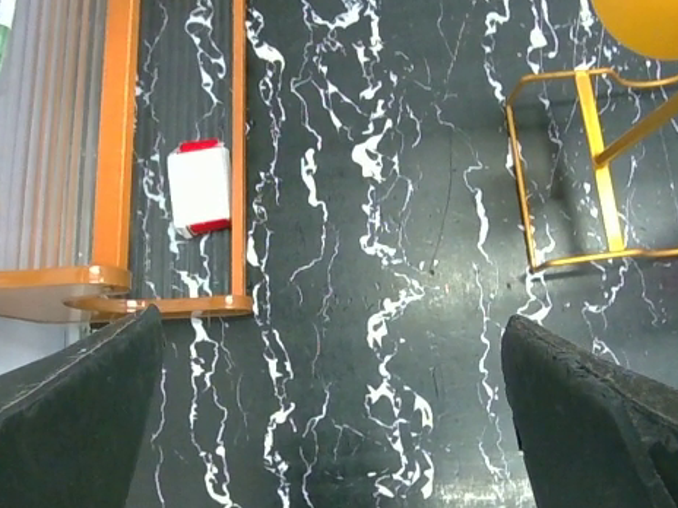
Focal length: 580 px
**Question:** I want to know how far the spot at (512,383) is from the spot at (254,120).
a. 42.5 cm
b. 85.9 cm
**Answer:** a.

**Question:** Would the spot at (512,383) be more than 20 cm from the camera in this shot?
a. Yes
b. No
**Answer:** b.

**Question:** Which is nearer to us in this shot, the spot at (602,403) or the spot at (254,120)?
a. the spot at (602,403)
b. the spot at (254,120)
**Answer:** a.

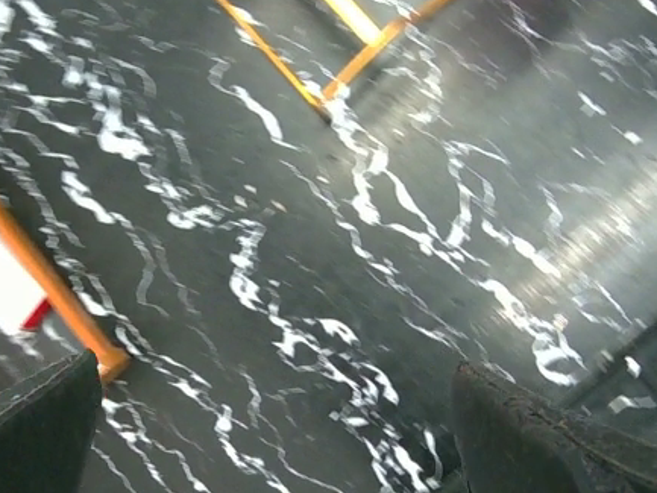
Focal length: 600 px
**Question:** I want to know how far the spot at (105,313) is from the spot at (504,131).
a. 22.1 cm
b. 15.2 cm
c. 47.0 cm
d. 32.2 cm
**Answer:** d.

**Question:** Would the spot at (504,131) be more than 30 cm from the camera in this shot?
a. Yes
b. No
**Answer:** a.

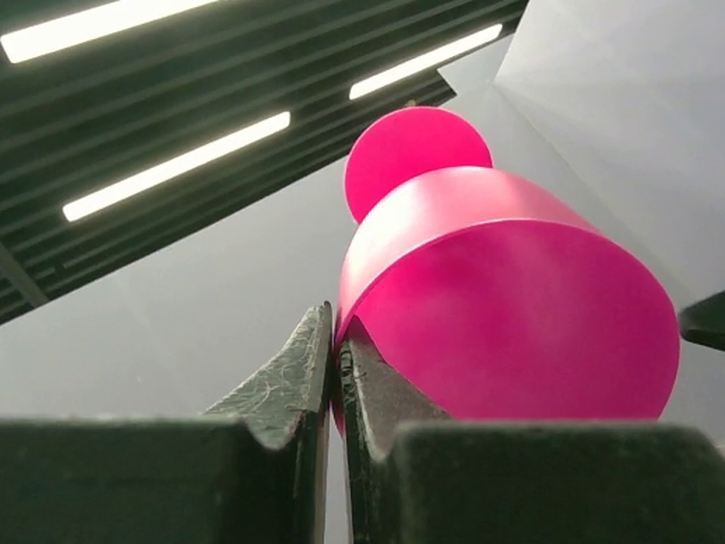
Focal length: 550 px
**Question:** I want to know how far the spot at (199,211) is from the spot at (234,42).
a. 50.8 cm
b. 109.4 cm
**Answer:** b.

**Question:** Would the spot at (46,42) be more than 290 cm from the camera in this shot?
a. No
b. Yes
**Answer:** a.

